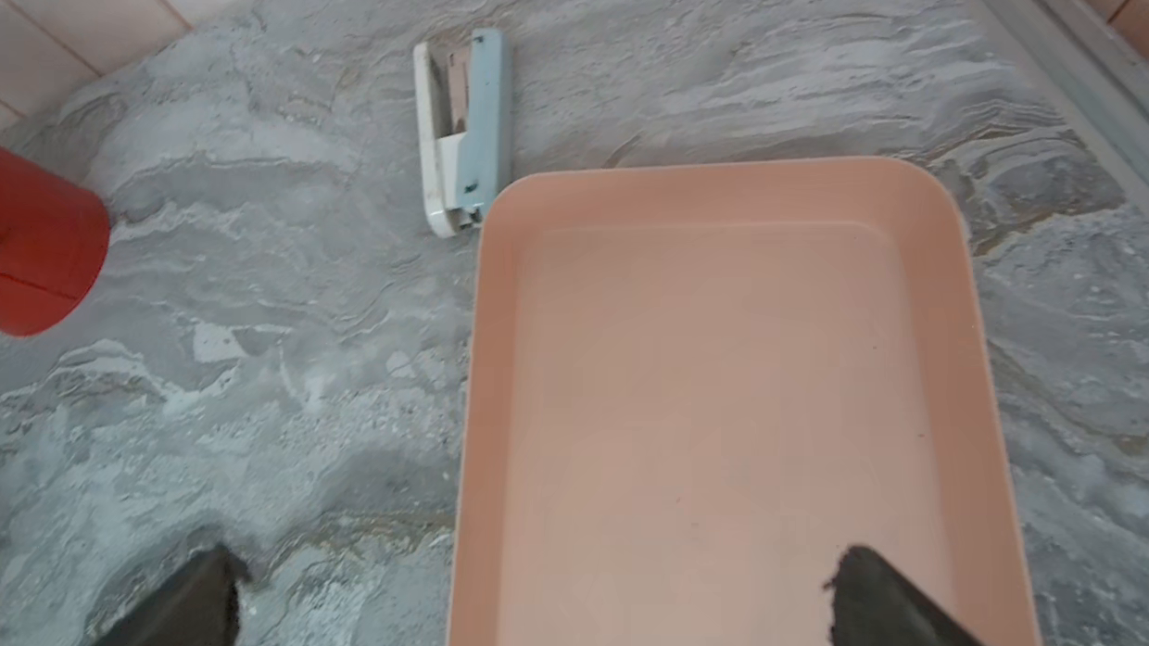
<question>Roughly how long would you say the small grey-white stapler is in cm?</question>
<answer>8.8cm.</answer>
<question>Does the small grey-white stapler measure less than 10cm from side to side?</question>
<answer>Yes.</answer>
